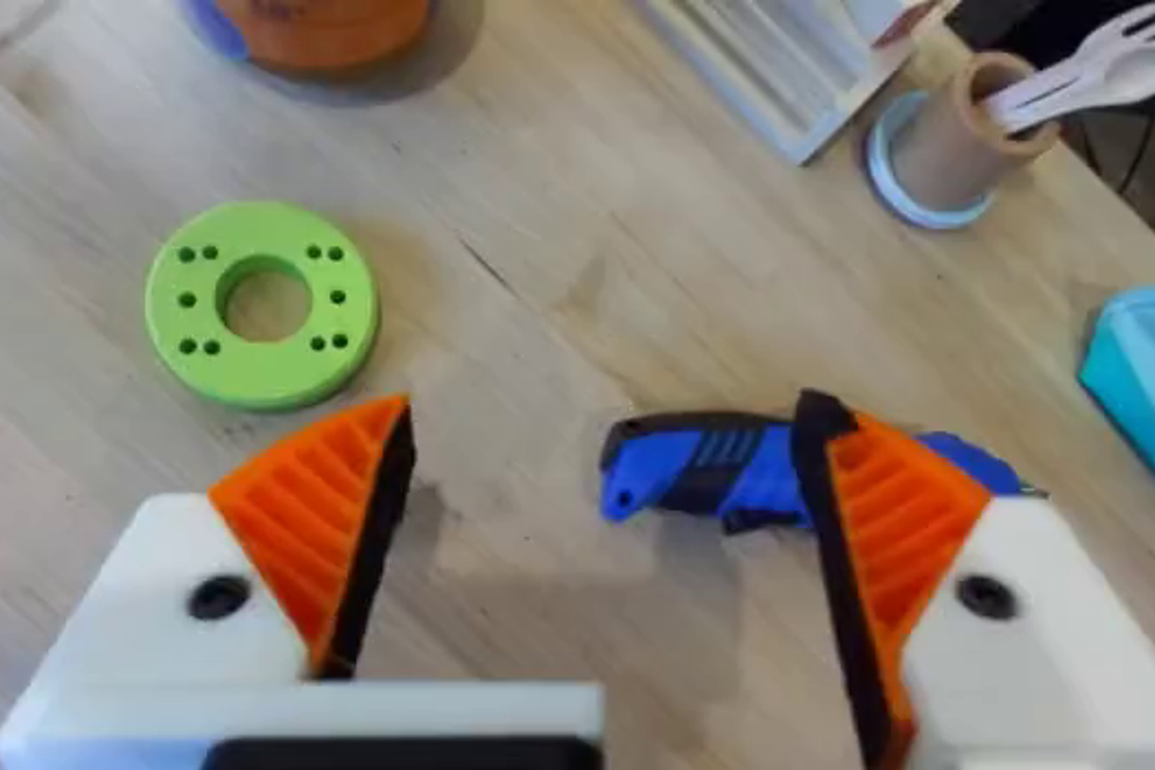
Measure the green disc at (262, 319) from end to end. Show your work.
Real size ≈ 8.7 cm
Endpoints: (262, 203), (262, 408)
Apparent size = 408 - 203 = 205 px
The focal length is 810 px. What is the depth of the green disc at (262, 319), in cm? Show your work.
Distance from the camera = focal length × real size / apparent size = 810 × 8.7 / 205 = 34.4 cm
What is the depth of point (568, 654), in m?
0.346
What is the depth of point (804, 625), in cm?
37.7
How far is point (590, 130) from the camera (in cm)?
40.6
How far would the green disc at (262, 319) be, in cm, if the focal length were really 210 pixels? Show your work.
Distance from the camera = focal length × real size / apparent size = 210 × 8.7 / 205 = 8.9 cm
